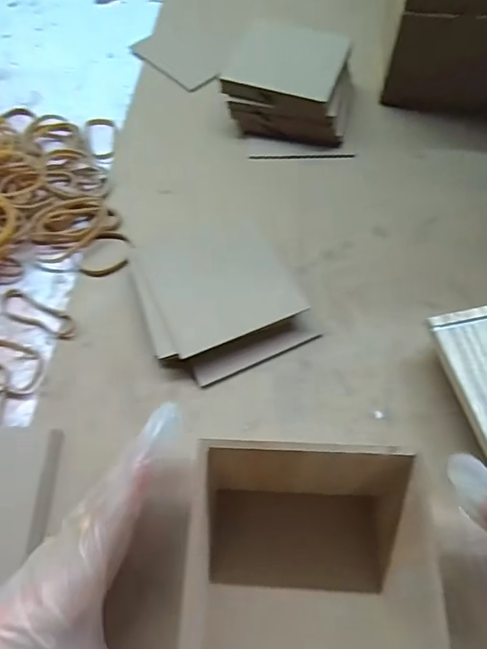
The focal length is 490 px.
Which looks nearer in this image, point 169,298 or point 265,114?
point 169,298

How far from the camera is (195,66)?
0.557 m

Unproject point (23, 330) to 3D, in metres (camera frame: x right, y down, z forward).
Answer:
(-0.179, 0.004, 0.401)

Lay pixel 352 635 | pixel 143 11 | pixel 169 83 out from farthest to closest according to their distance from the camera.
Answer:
pixel 143 11 → pixel 169 83 → pixel 352 635

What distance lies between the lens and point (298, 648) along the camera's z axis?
0.287 meters

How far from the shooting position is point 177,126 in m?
0.517

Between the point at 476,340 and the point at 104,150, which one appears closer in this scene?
the point at 476,340

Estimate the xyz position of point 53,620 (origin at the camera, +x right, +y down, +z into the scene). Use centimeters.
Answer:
(-9.1, 14.2, 23.7)

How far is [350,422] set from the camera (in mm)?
361

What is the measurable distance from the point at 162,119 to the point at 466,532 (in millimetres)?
466

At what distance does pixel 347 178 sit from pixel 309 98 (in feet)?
0.265

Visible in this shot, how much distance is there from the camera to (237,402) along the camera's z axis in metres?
0.373

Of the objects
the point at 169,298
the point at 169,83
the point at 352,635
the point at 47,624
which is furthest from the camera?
the point at 169,83

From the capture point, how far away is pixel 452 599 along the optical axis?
1.014 ft

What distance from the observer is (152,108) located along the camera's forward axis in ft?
1.741

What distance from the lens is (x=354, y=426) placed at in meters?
0.359

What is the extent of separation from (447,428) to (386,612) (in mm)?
127

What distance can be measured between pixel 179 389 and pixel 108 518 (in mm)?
127

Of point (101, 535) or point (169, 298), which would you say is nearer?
point (101, 535)

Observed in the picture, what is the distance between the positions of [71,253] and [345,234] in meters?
0.244

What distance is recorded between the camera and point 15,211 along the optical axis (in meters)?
0.423

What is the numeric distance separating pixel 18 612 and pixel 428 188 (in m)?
0.457

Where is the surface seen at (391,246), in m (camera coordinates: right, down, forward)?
(0.133, -0.069, 0.443)
